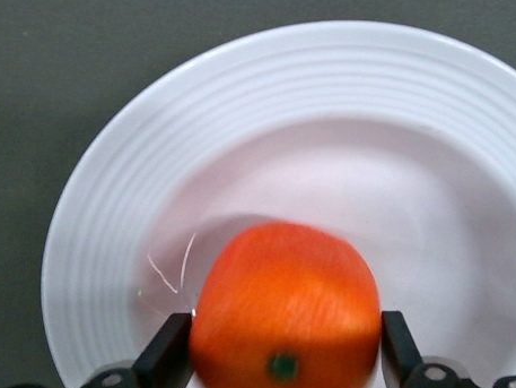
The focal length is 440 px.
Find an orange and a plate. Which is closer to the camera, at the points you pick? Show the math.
Orange: pixel (283, 337), depth ≈ 12.9 cm
Plate: pixel (515, 144), depth ≈ 15.4 cm
Depths: 12.9 < 15.4
Closer: orange
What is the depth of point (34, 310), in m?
0.191
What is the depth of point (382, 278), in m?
0.186
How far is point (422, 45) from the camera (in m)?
0.141
